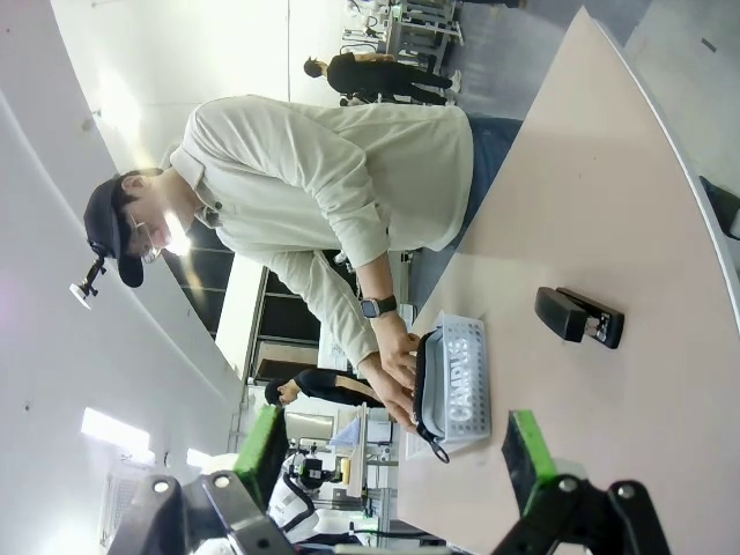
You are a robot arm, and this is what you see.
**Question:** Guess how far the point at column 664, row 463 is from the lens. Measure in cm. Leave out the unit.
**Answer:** 23.6

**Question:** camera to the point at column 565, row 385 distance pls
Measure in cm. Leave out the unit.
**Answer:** 40.2

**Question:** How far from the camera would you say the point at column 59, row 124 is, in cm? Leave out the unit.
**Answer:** 185.5

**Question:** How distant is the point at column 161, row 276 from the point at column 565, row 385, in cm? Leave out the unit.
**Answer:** 361.6

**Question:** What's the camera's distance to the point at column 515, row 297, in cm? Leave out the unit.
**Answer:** 55.9

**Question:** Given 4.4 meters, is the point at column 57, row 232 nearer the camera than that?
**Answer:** Yes

